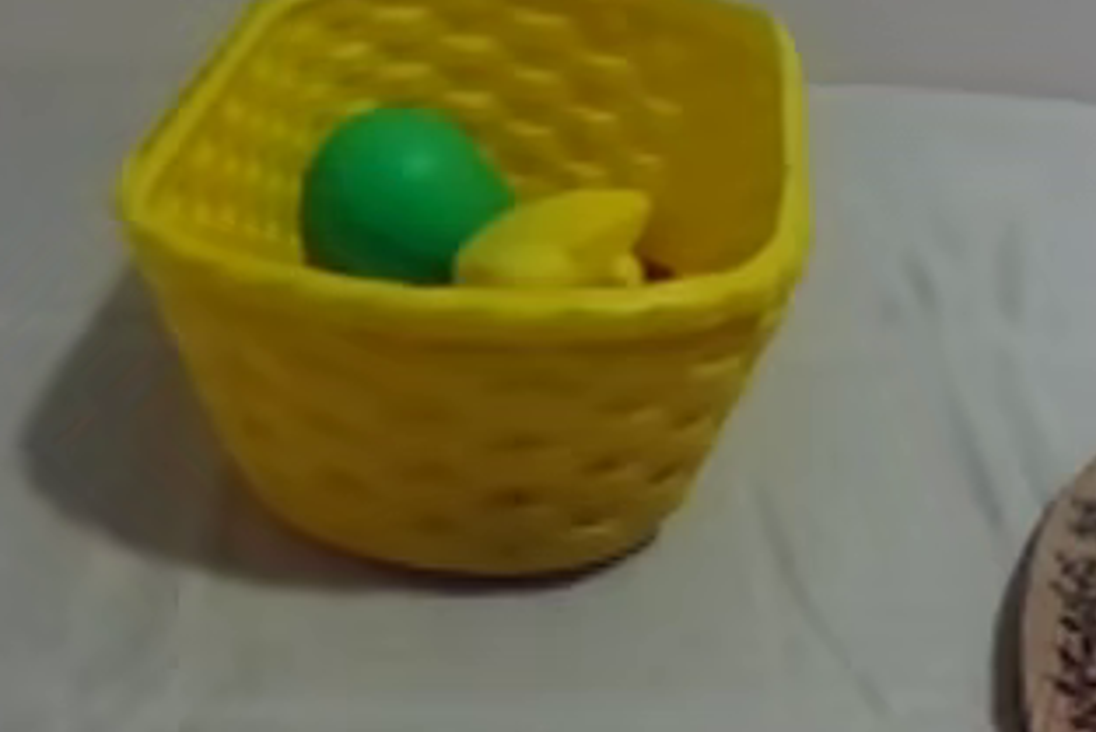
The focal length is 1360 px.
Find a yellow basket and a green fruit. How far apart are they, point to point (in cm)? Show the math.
Yellow basket: pixel (477, 422), depth: about 33.9 cm
Green fruit: pixel (404, 187), depth: about 42.9 cm
Gap in the image plane: about 8.0 cm
Depth gap = 42.9 - 33.9 = 9.0 cm
Straight-line distance = sqrt(gap in the image plane^2 + depth gap^2) = sqrt(8.0^2 + 9.0^2) = 12.0 cm
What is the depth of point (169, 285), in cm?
34.0
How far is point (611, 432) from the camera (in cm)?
34.7
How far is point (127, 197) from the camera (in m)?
0.350
